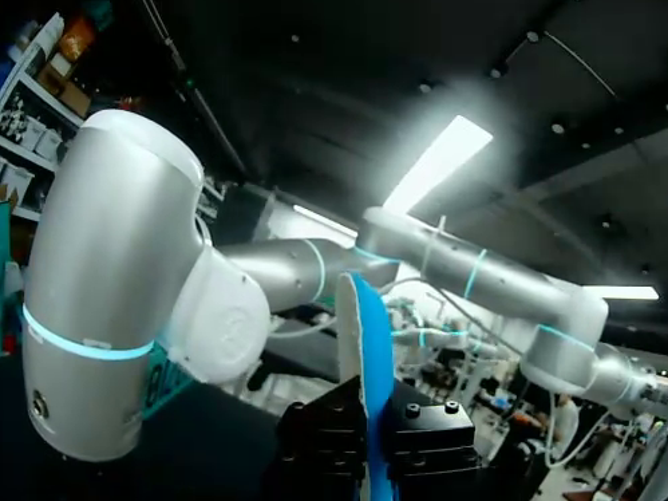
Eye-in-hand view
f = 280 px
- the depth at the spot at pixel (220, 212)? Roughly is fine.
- The spot at pixel (220, 212) sits about 185 centimeters away.
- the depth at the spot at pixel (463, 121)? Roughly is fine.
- The spot at pixel (463, 121) sits about 149 centimeters away.
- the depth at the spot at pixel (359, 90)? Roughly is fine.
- The spot at pixel (359, 90) sits about 251 centimeters away.
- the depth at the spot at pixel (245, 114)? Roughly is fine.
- The spot at pixel (245, 114) sits about 373 centimeters away.
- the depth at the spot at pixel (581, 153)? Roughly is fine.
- The spot at pixel (581, 153) sits about 149 centimeters away.
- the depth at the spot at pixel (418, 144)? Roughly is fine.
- The spot at pixel (418, 144) sits about 288 centimeters away.
